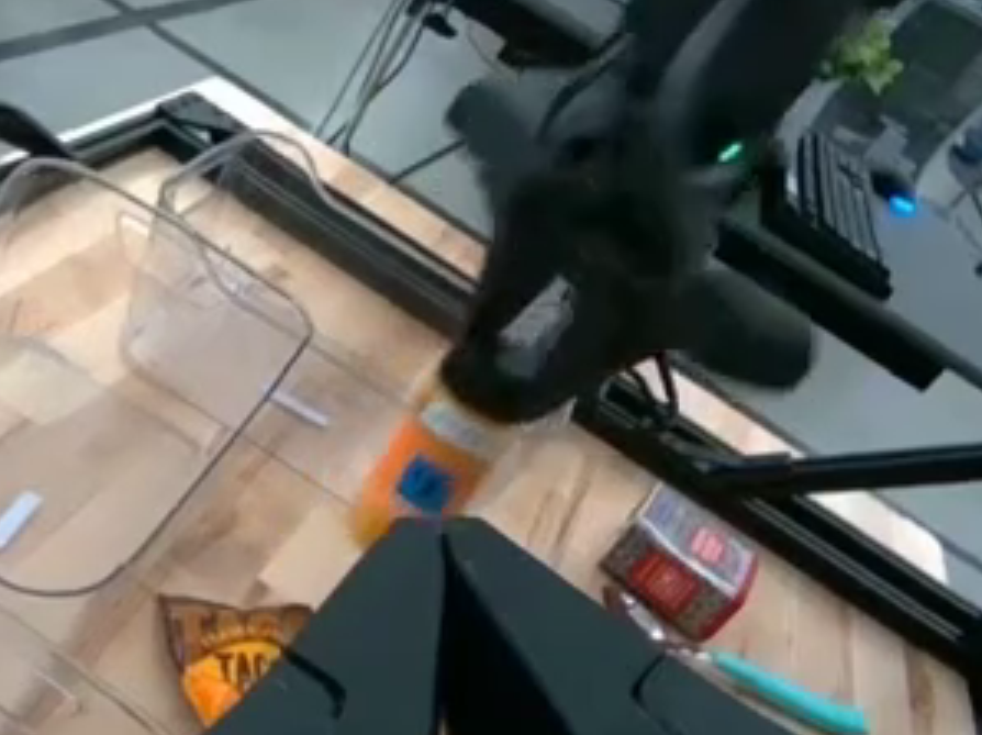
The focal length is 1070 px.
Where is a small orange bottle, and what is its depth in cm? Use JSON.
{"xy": [449, 443], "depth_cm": 45.8}
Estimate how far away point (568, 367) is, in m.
0.432
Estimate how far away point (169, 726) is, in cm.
45.0
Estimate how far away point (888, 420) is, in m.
3.212
